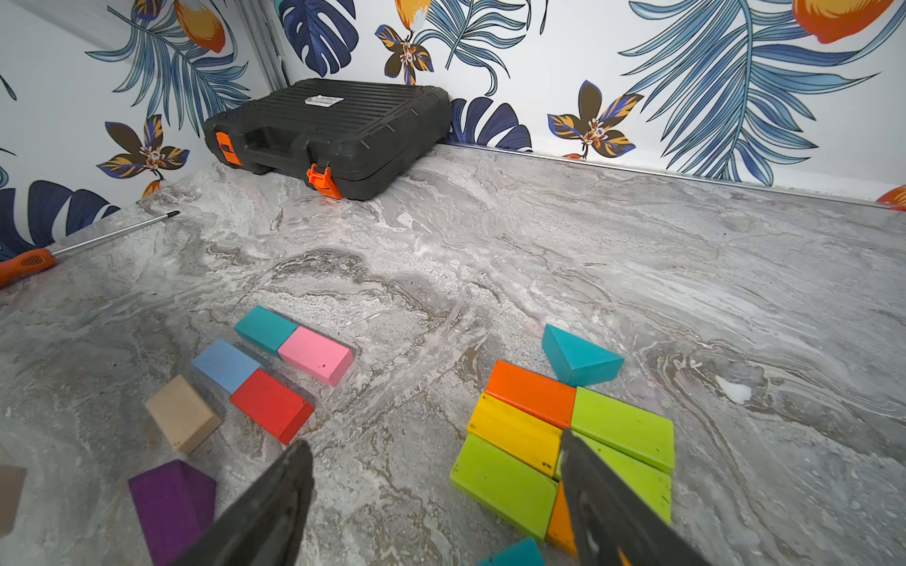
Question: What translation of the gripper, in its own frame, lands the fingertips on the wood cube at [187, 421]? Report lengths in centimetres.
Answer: 19.3 cm to the left / 11.2 cm down / 10.5 cm forward.

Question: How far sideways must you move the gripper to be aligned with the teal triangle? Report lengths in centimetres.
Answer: 10.5 cm to the right.

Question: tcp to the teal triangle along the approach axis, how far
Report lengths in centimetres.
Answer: 12.4 cm.

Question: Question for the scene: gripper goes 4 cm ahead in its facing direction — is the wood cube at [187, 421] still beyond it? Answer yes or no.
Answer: Yes.

